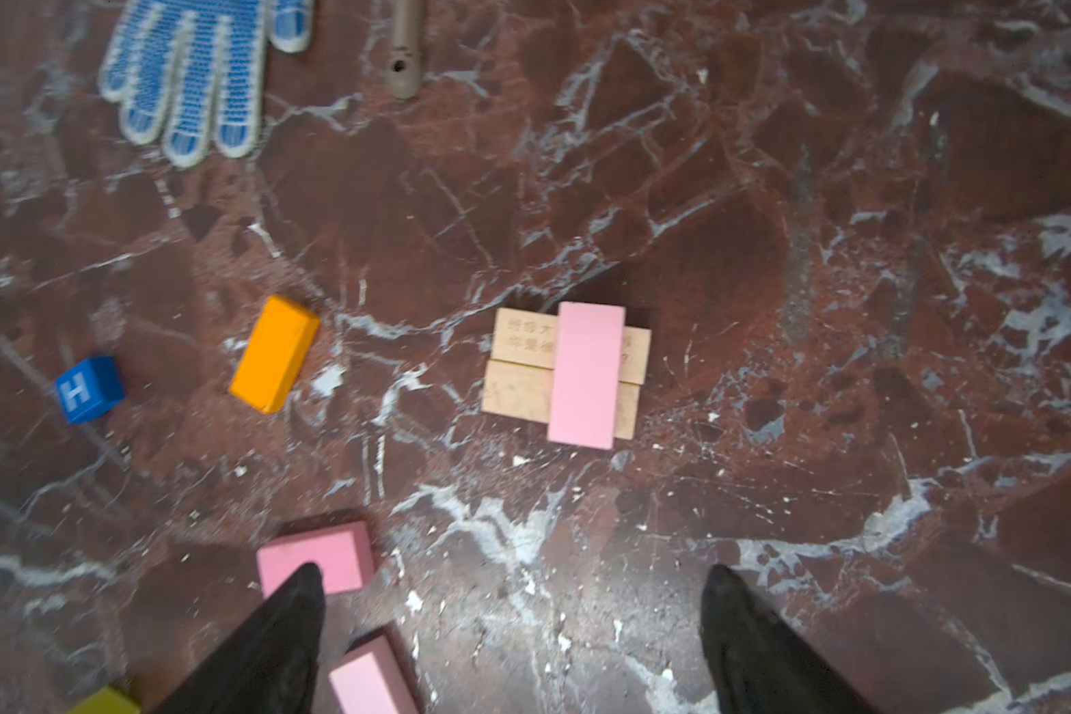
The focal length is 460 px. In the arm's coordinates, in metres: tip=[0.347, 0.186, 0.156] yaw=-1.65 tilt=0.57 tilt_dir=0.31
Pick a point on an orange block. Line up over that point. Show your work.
Orange block: at (285, 330)
Spot straight below the gripper: (571, 442)
Offset right in the image: about -0.157 m
Offset up in the image: about 0.056 m
Image right, in the arm's axes = (cos(yaw), sin(yaw)) = (cos(-1.65), sin(-1.65)) = (-0.079, -0.997)
Image up, in the arm's axes = (-sin(yaw), cos(yaw)) = (0.997, -0.079)
Move = offset right * image right + offset up * image up = -0.157 * (-0.079, -0.997) + 0.056 * (0.997, -0.079) = (0.068, 0.152) m
New position = tip + move = (0.347, 0.186) + (0.068, 0.152) = (0.415, 0.338) m
Length of the move = sqrt(0.068^2 + 0.152^2) = 0.167 m
Lined up already (within 0.02 m)? 0.167 >= 0.02, so no
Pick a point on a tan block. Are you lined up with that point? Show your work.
Tan block: at (526, 330)
Spot straight below the gripper: (571, 442)
Offset right in the image: about -0.020 m
Offset up in the image: about 0.054 m
Image right, in the arm's axes = (cos(yaw), sin(yaw)) = (cos(-1.65), sin(-1.65)) = (-0.079, -0.997)
Image up, in the arm's axes = (-sin(yaw), cos(yaw)) = (0.997, -0.079)
Move = offset right * image right + offset up * image up = -0.020 * (-0.079, -0.997) + 0.054 * (0.997, -0.079) = (0.055, 0.016) m
New position = tip + move = (0.347, 0.186) + (0.055, 0.016) = (0.402, 0.202) m
Length of the move = sqrt(0.055^2 + 0.016^2) = 0.057 m
Lined up (within 0.02 m)? 0.057 >= 0.02, so no
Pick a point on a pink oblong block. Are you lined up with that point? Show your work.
Pink oblong block: at (376, 700)
Spot straight below the gripper: (571, 442)
Offset right in the image: about -0.100 m
Offset up in the image: about -0.125 m
Image right, in the arm's axes = (cos(yaw), sin(yaw)) = (cos(-1.65), sin(-1.65)) = (-0.079, -0.997)
Image up, in the arm's axes = (-sin(yaw), cos(yaw)) = (0.997, -0.079)
Move = offset right * image right + offset up * image up = -0.100 * (-0.079, -0.997) + (-0.125) * (0.997, -0.079) = (-0.117, 0.110) m
New position = tip + move = (0.347, 0.186) + (-0.117, 0.110) = (0.230, 0.296) m
Length of the move = sqrt((-0.117)^2 + 0.110^2) = 0.161 m
Lined up (within 0.02 m)? 0.161 >= 0.02, so no
